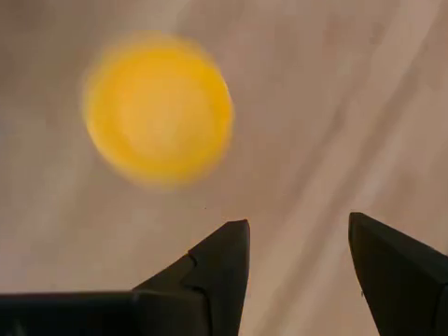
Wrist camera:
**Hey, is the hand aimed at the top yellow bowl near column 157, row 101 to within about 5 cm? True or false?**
false

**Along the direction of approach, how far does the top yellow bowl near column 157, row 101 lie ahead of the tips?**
I'd say 205 mm.

